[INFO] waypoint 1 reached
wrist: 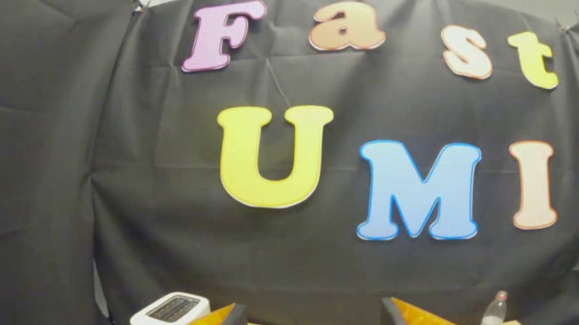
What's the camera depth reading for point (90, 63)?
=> 80.7 centimetres
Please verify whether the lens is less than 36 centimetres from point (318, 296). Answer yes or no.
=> No
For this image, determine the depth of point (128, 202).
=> 86.8 centimetres
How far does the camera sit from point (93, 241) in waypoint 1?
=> 79.2 centimetres
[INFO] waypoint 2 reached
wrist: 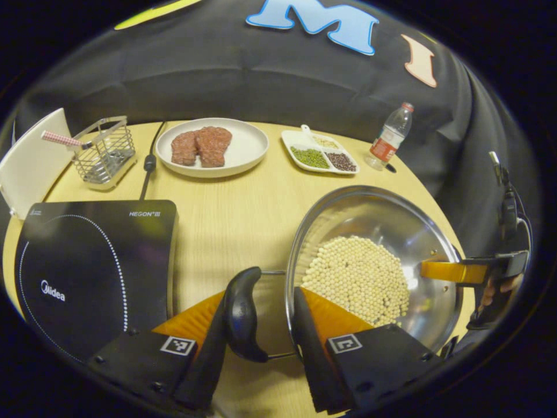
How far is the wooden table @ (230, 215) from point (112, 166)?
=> 22.0 centimetres
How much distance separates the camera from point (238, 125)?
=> 37.9 centimetres
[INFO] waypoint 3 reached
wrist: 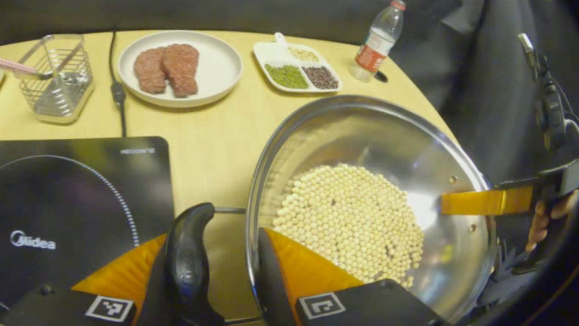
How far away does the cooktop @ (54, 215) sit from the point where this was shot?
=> 15.4 centimetres
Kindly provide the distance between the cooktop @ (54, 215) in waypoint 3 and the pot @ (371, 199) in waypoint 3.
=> 31.5 centimetres
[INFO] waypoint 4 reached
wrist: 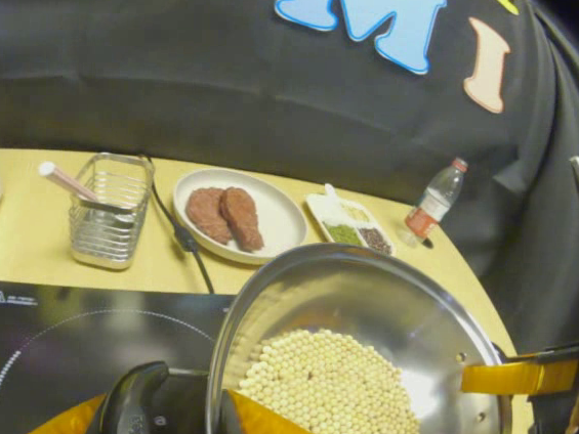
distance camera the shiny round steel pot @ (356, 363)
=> 23.7 centimetres
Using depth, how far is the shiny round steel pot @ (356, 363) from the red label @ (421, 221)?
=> 51.8 centimetres
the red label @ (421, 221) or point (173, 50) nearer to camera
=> Point (173, 50)
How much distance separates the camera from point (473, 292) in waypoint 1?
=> 68.0 centimetres
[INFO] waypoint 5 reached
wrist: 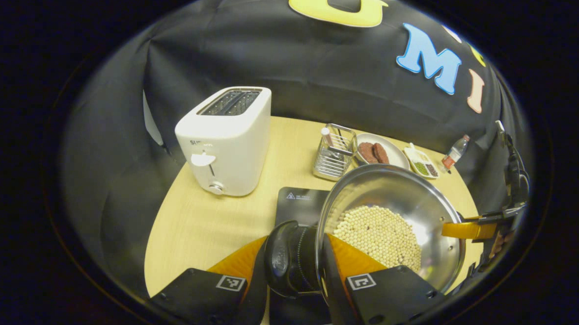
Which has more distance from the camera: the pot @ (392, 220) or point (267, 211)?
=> Point (267, 211)
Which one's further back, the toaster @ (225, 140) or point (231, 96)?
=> Point (231, 96)
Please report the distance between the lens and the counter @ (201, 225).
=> 23.2 centimetres
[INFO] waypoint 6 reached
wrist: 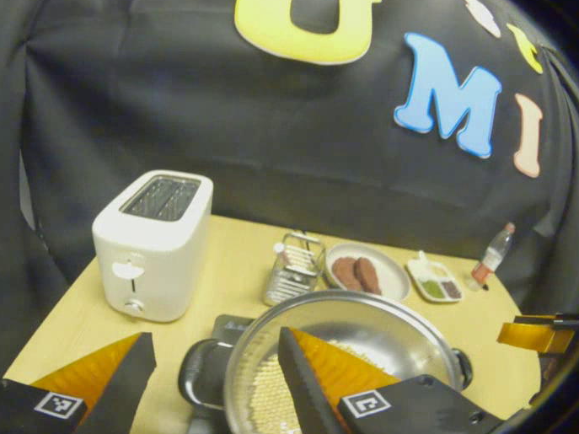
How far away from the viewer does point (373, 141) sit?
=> 59.2 centimetres
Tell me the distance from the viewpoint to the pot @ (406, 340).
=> 26.5 centimetres
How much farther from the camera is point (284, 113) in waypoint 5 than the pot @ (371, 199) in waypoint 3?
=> 28.9 centimetres
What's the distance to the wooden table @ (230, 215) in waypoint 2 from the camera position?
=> 24.6 centimetres
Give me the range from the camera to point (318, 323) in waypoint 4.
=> 24.8 centimetres
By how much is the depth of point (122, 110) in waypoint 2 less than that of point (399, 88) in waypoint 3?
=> 32.6 centimetres
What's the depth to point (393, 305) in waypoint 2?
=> 18.3 centimetres
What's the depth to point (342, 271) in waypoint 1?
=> 76.7 centimetres
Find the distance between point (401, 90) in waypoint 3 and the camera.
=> 62.7 centimetres
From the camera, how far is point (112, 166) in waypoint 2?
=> 20.0 centimetres
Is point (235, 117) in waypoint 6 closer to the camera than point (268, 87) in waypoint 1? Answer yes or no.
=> Yes
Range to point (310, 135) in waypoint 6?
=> 57.2 centimetres
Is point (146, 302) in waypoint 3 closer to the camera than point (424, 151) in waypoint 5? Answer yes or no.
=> Yes
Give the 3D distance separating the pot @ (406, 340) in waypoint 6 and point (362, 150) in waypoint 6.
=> 47.1 centimetres
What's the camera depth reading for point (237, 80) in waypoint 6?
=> 48.2 centimetres
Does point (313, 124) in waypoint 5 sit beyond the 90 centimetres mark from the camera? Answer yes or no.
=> No
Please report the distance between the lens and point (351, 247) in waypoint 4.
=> 25.4 centimetres
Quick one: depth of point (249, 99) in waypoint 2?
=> 40.1 centimetres
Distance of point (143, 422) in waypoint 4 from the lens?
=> 8.8 centimetres
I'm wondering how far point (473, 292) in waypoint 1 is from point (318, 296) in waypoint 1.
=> 51.0 centimetres
